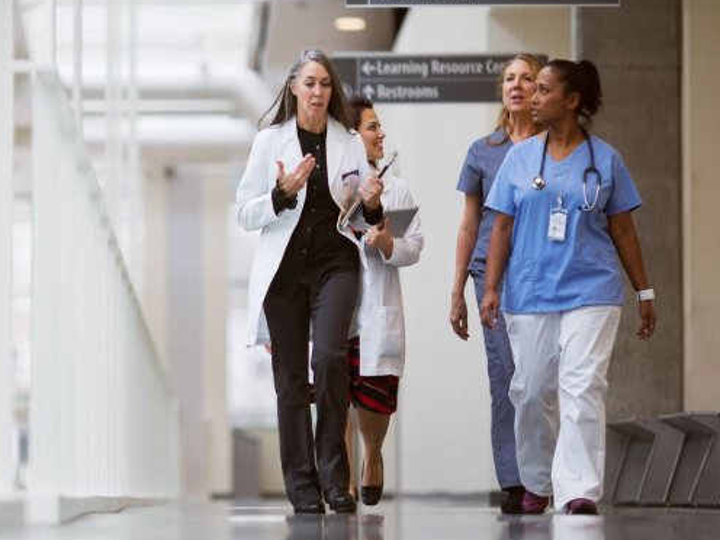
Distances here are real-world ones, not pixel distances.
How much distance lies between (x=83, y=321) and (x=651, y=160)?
7518mm

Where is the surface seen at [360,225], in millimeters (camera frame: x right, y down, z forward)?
(3, -156, 11230)

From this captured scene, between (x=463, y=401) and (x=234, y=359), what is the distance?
94.8 ft

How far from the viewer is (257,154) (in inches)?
448

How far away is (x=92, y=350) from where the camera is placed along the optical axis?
11928mm

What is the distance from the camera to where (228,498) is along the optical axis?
4853 centimetres

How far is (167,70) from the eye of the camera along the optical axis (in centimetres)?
3324

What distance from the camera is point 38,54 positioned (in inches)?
480

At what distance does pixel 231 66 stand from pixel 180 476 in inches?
331

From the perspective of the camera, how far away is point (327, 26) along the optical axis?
93.6 feet

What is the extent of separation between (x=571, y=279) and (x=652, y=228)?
7278mm

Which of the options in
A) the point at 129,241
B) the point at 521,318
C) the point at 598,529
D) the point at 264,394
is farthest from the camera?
the point at 264,394

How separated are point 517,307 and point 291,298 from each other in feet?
2.79

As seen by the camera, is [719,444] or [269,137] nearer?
[269,137]

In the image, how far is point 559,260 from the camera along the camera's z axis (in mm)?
11141

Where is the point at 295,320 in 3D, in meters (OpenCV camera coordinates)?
(-0.23, 0.17, 11.12)

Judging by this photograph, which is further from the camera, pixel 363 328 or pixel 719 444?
pixel 719 444

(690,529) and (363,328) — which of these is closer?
(690,529)

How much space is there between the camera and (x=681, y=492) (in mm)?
17702

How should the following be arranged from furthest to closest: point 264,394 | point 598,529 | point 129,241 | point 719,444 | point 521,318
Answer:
point 264,394 → point 129,241 → point 719,444 → point 521,318 → point 598,529

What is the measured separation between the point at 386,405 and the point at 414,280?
1376 centimetres

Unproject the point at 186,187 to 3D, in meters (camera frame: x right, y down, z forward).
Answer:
(-2.61, -1.24, 48.05)

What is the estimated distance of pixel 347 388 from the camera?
439 inches
